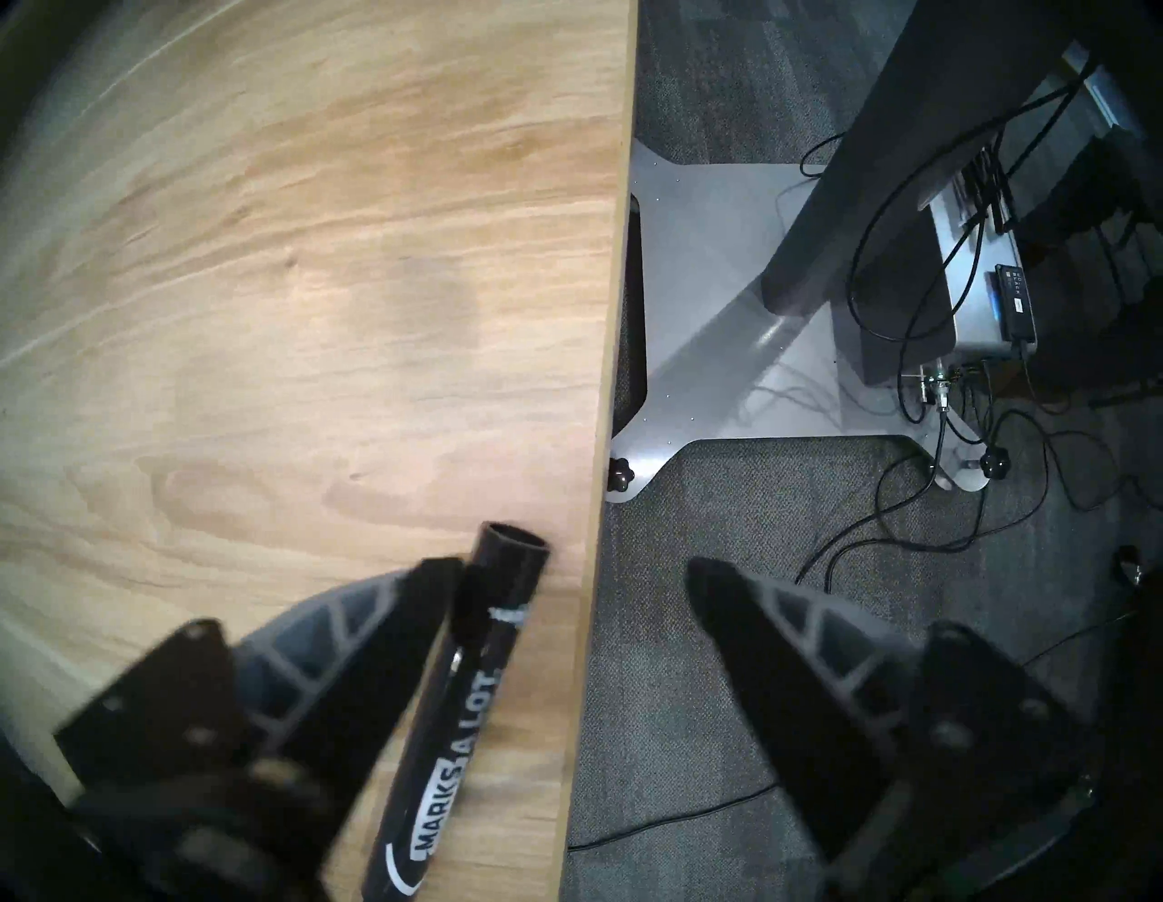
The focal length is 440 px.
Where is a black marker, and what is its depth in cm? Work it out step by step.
Position in the image: (465, 694)
Edges: (419, 706), (480, 729)
Apparent size = √((480 − 419)² + (729 − 706)²) = 65 px
Actual size ≈ 1.6 cm
Depth = focal length × actual size ÷ apparent size = 440 × 1.6 ÷ 65 = 10.8 cm
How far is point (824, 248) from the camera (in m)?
0.552
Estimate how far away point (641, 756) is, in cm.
80.8
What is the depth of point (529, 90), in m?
0.134
